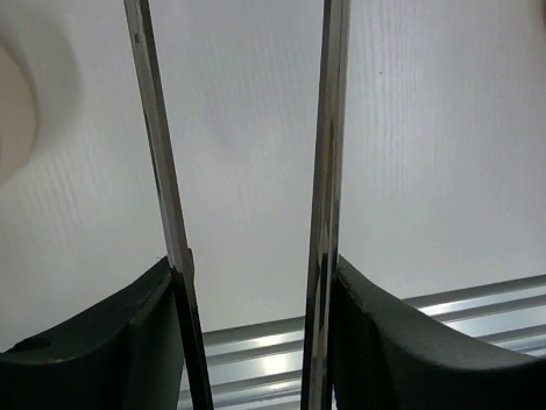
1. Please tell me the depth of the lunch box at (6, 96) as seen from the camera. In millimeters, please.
The camera is 231mm from the lunch box at (6, 96).
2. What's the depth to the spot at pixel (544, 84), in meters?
The depth is 0.303m.
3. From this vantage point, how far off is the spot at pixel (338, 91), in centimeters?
The camera is 28.9cm from the spot at pixel (338, 91).
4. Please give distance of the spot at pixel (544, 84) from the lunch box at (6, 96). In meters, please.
roughly 0.326m
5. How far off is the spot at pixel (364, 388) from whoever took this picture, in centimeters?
It's 8.9cm away.
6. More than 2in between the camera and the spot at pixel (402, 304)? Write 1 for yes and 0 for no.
1
